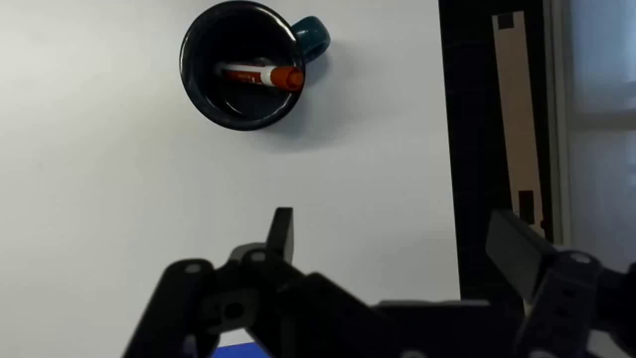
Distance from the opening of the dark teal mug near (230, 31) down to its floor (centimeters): 8.6 cm
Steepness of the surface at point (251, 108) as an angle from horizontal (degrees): 6 deg
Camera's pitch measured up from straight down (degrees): 9 deg
